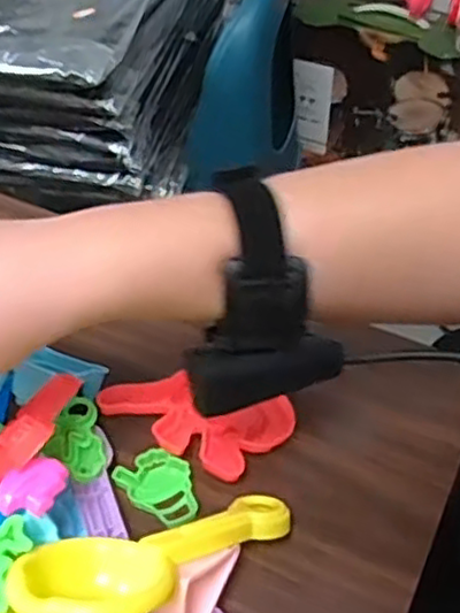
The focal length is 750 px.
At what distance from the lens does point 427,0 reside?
1.317 metres

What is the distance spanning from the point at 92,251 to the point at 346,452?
212mm

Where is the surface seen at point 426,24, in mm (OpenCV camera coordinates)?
(333, -480, 1300)

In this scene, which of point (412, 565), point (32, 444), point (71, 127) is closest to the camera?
point (32, 444)

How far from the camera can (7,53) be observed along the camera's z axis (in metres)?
0.841

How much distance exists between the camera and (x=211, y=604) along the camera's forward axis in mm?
347

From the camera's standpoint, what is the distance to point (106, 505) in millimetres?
395

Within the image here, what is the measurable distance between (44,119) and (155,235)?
67.3 cm

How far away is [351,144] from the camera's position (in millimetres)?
1465

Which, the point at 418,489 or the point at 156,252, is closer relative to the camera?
the point at 156,252

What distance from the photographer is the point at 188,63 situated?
1.046 meters

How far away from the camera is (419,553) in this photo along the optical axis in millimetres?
395

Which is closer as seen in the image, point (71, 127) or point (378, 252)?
point (378, 252)

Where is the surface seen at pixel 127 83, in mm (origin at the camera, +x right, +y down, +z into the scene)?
(-121, -261, 876)

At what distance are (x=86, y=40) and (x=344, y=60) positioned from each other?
2.093ft

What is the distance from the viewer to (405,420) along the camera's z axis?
44.3 centimetres

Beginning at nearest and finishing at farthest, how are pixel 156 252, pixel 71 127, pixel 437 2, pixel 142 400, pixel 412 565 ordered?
1. pixel 156 252
2. pixel 412 565
3. pixel 142 400
4. pixel 71 127
5. pixel 437 2

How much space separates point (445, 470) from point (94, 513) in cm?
19.2

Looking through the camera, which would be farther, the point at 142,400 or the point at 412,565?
the point at 142,400

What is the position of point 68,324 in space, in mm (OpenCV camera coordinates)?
(-64, 7, 297)

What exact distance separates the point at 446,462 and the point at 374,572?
0.078 metres

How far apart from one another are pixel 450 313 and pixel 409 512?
128mm

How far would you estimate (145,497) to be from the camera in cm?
41.0
